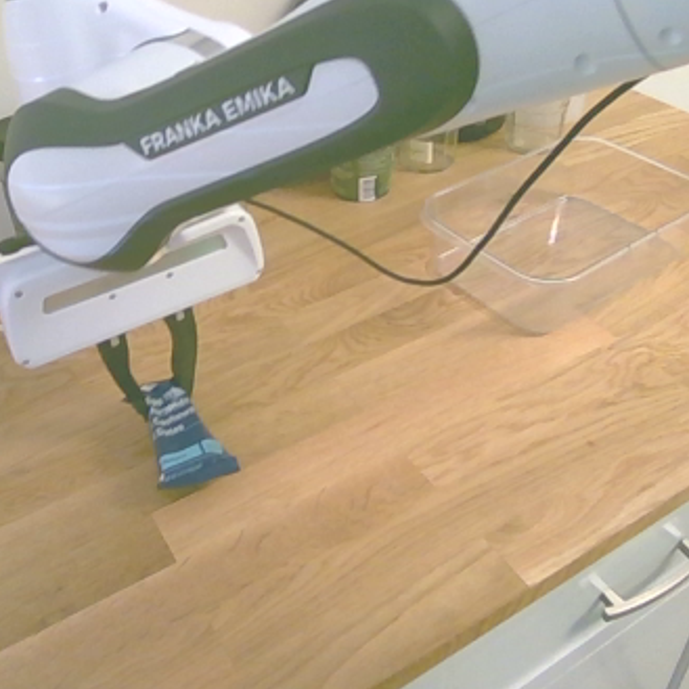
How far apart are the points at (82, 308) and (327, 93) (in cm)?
31.0
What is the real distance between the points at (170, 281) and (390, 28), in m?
0.335
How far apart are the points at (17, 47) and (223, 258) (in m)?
0.211
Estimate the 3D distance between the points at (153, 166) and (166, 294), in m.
0.242
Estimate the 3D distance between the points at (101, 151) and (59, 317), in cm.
22.1
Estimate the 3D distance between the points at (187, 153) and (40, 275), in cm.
22.7
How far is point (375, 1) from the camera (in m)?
0.309
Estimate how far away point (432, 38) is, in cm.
30.6
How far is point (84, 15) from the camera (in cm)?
47.1
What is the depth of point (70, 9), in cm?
46.8
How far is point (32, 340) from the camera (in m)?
0.574
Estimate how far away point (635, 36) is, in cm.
31.0
